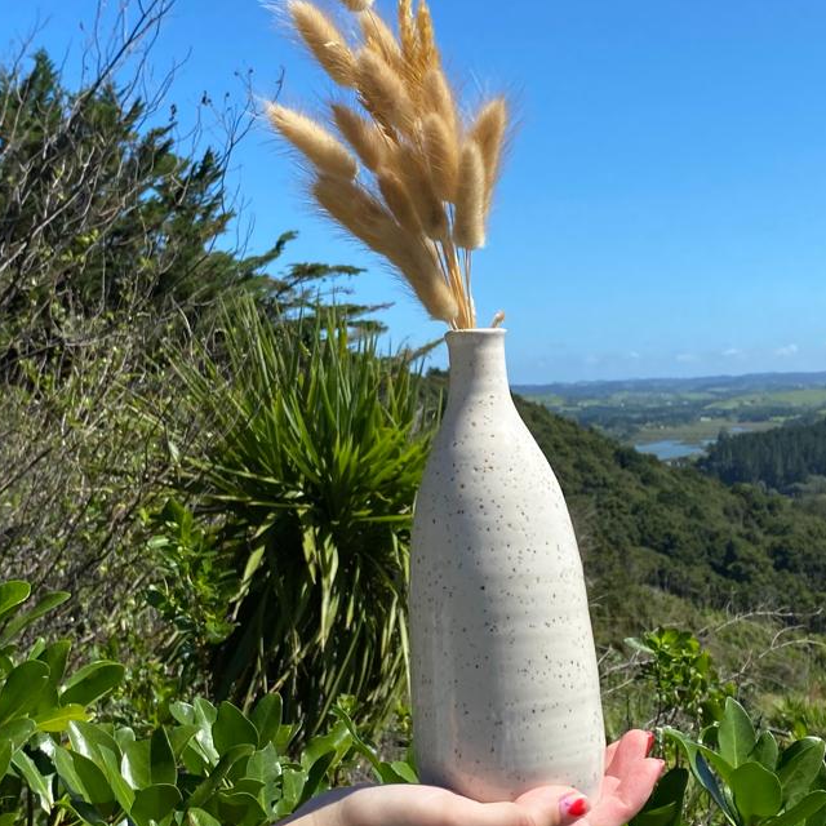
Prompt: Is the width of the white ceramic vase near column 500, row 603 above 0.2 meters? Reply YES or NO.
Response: NO

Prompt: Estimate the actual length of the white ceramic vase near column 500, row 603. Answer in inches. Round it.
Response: 10 inches

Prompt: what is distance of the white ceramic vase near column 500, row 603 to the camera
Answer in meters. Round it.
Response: 0.68 meters

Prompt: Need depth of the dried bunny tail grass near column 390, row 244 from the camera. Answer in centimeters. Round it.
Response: 71 centimeters

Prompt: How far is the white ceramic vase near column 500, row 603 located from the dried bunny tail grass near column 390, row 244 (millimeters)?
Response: 202 millimeters

